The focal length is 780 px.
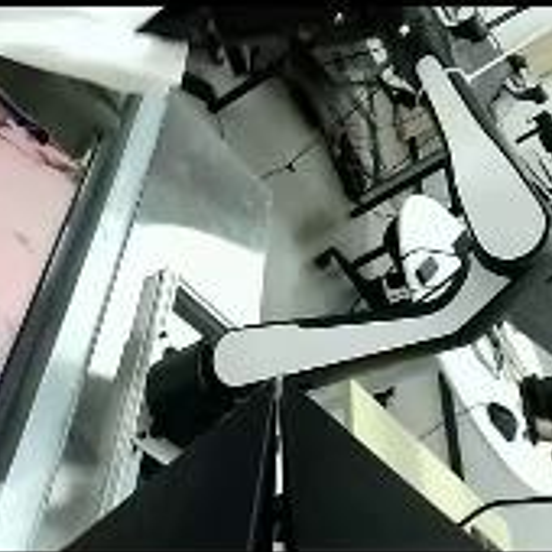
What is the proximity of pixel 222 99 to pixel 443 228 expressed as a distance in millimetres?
1309

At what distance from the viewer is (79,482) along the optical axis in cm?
67.5

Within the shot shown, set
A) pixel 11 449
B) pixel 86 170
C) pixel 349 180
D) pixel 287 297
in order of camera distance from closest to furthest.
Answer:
pixel 11 449 → pixel 86 170 → pixel 287 297 → pixel 349 180

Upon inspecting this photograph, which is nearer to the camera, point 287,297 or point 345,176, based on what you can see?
point 287,297

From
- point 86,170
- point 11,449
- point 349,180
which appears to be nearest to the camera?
point 11,449

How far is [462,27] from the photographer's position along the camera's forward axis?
249.5 centimetres

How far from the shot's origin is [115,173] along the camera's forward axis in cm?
92.6

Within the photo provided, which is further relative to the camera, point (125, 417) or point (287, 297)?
point (287, 297)

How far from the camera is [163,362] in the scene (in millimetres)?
778

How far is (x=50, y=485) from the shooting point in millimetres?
647

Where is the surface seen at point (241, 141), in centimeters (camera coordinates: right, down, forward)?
(-13.7, -54.3, 314.8)

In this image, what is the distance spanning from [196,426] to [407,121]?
14.486ft

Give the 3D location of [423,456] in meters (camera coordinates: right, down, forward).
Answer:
(0.230, 0.280, 1.206)

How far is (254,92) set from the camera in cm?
347.6

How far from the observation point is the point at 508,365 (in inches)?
79.03

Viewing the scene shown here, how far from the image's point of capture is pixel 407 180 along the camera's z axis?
12.234 ft

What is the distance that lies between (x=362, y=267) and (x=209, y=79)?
1.100 metres

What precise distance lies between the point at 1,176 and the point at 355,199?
3.320m

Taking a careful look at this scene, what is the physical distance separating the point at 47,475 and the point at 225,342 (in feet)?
0.645

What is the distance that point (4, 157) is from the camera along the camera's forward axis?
0.789 meters

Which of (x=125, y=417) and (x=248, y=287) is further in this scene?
(x=248, y=287)

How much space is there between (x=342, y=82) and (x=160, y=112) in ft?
11.367

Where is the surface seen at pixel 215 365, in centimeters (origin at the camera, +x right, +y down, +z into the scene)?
(-5.6, 8.4, 72.8)
